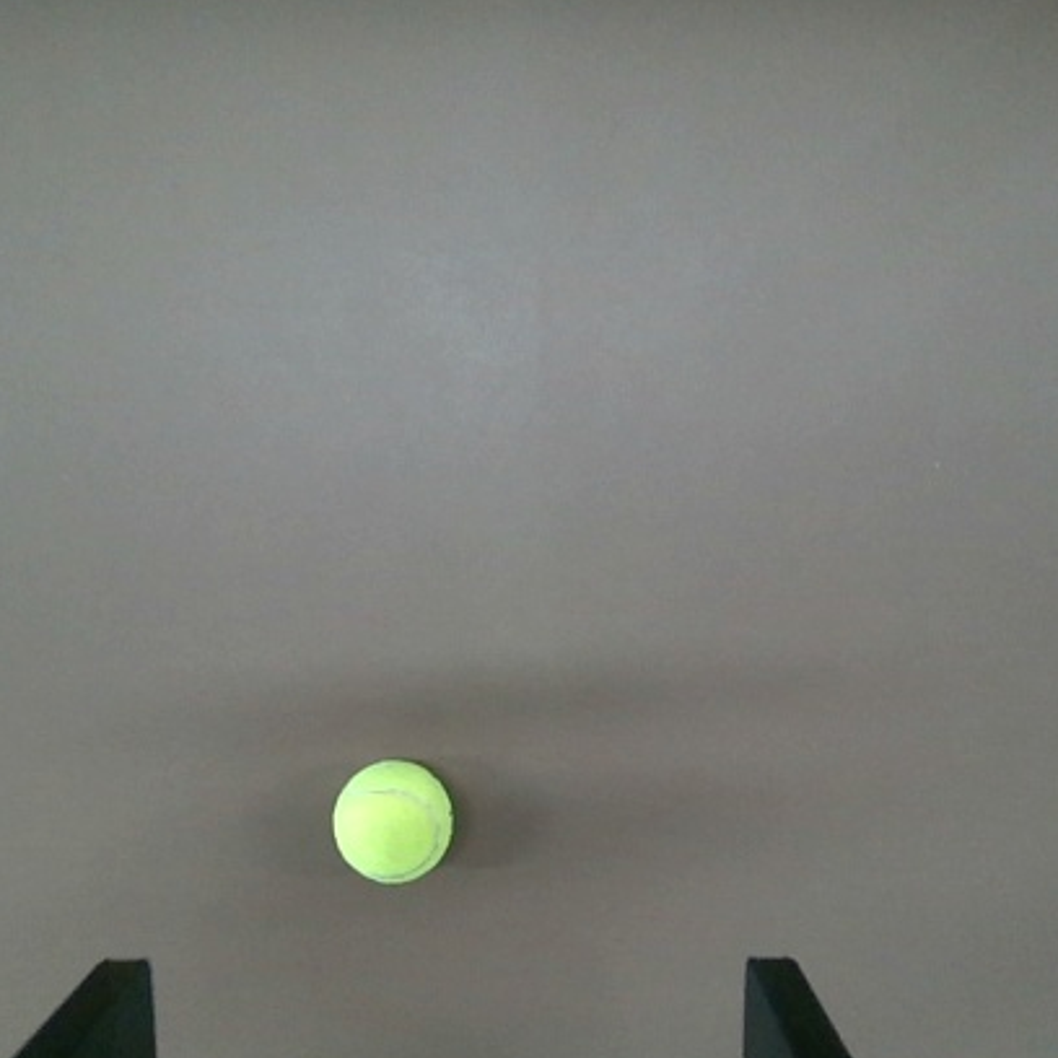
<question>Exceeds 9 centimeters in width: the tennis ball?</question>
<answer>no</answer>
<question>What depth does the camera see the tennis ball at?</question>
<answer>54.5 centimeters</answer>
